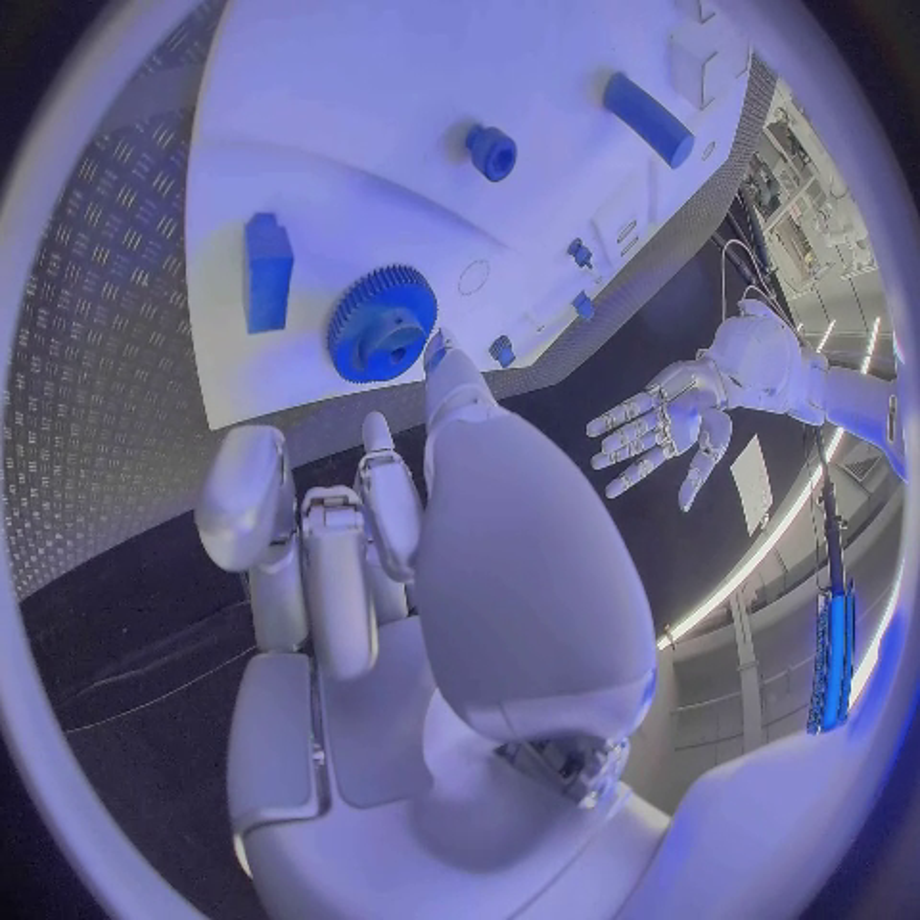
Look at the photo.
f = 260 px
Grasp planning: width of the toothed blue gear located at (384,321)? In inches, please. 2.2
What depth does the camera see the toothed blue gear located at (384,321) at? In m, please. 0.108
